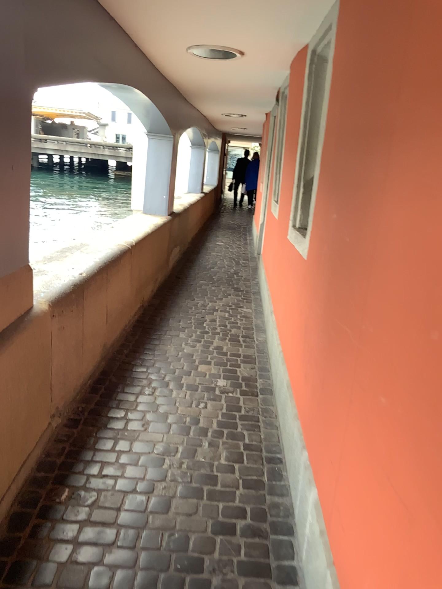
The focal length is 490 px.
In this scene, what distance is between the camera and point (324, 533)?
1515mm

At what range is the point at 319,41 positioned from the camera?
8.54ft

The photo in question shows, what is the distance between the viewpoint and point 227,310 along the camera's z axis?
4.41 metres

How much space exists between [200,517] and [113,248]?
81.8 inches

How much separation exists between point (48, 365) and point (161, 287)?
2.75m

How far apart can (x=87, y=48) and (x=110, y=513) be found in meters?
2.11

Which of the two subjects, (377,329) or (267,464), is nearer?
(377,329)

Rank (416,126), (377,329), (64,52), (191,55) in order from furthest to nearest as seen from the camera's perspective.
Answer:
(191,55)
(64,52)
(377,329)
(416,126)

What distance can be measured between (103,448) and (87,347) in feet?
2.39

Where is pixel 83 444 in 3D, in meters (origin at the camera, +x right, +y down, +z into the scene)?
(-0.64, 0.73, 2.30)

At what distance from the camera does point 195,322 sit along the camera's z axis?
13.3 ft

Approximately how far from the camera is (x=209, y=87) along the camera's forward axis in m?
4.61

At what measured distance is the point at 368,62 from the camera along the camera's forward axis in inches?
56.2

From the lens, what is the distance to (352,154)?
61.1 inches

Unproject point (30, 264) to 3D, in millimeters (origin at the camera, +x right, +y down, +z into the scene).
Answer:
(-1034, -127, 2666)

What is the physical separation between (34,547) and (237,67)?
11.0 feet

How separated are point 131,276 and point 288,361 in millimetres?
1898

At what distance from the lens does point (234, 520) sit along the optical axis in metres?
1.91

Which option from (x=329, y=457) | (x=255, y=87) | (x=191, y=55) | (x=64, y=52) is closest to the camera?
(x=329, y=457)

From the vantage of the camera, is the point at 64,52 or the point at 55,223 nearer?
the point at 64,52

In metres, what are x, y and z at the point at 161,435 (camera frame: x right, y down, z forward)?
(-0.29, 0.73, 2.44)

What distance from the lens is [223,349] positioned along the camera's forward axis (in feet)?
11.6

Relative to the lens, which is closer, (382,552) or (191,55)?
(382,552)
